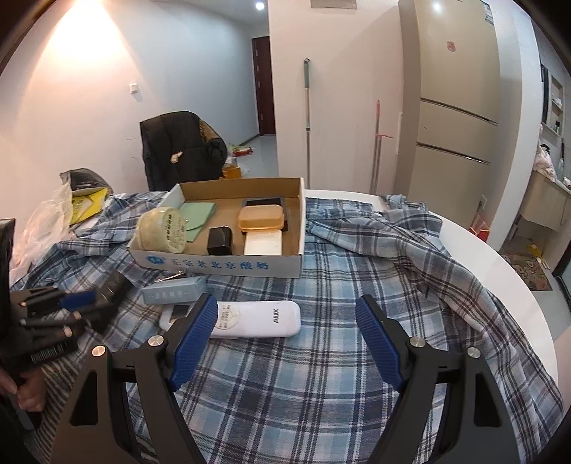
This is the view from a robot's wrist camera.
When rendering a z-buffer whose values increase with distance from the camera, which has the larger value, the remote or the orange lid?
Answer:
the orange lid
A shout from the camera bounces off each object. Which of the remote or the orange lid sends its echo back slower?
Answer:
the orange lid
